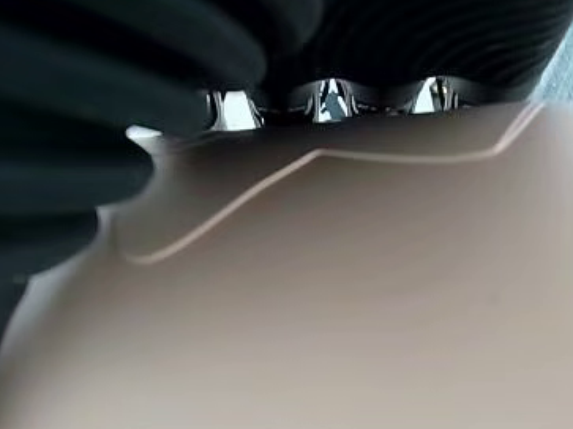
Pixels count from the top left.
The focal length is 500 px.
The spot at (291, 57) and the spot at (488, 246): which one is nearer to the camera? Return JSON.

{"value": "spot at (488, 246)"}

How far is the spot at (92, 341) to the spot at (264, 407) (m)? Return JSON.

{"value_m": 0.028}

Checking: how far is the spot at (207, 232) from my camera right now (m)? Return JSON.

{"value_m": 0.076}

